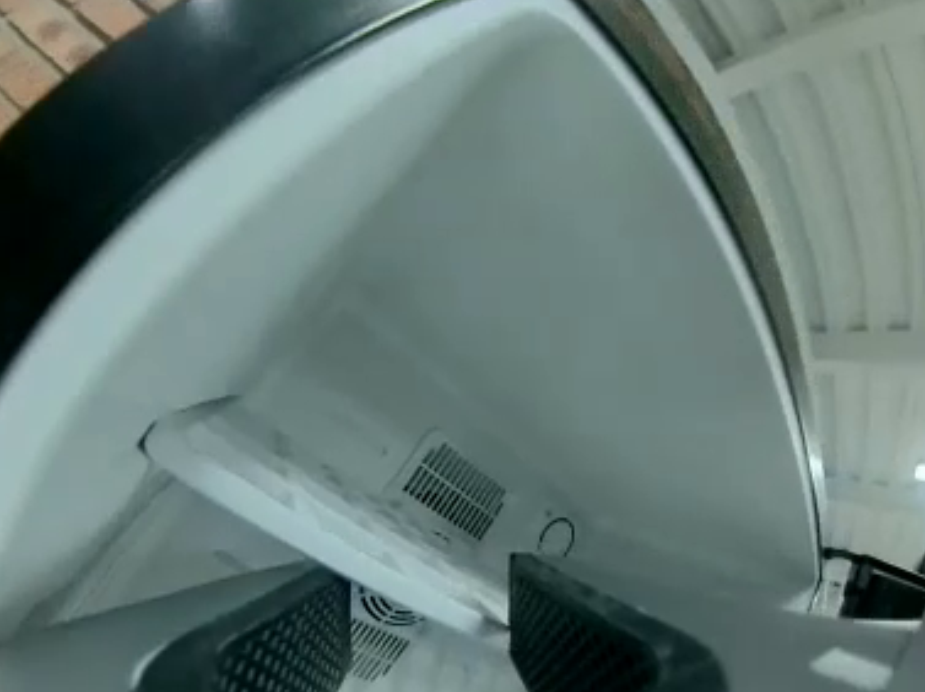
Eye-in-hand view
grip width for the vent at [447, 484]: 1.9 inches
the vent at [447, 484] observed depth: 11.1 inches
